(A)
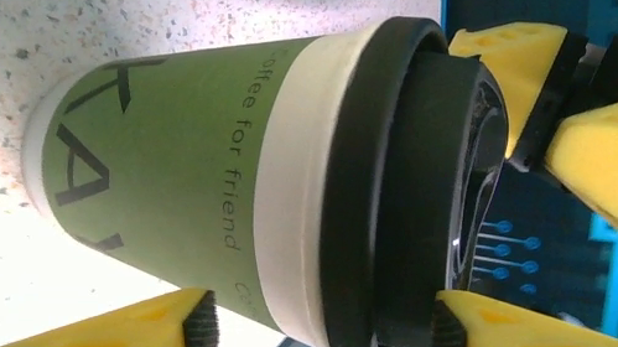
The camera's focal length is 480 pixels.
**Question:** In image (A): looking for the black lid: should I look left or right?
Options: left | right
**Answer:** right

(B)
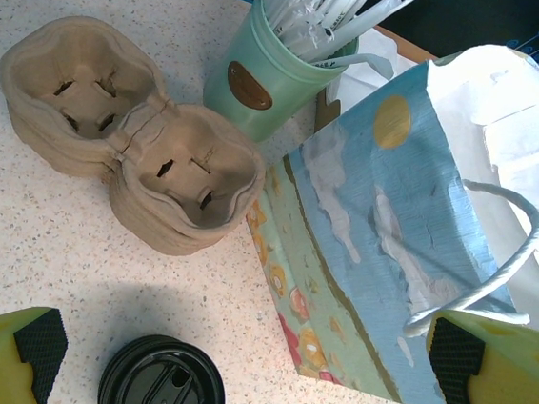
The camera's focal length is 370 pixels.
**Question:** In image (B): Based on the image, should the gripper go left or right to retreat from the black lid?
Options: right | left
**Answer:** right

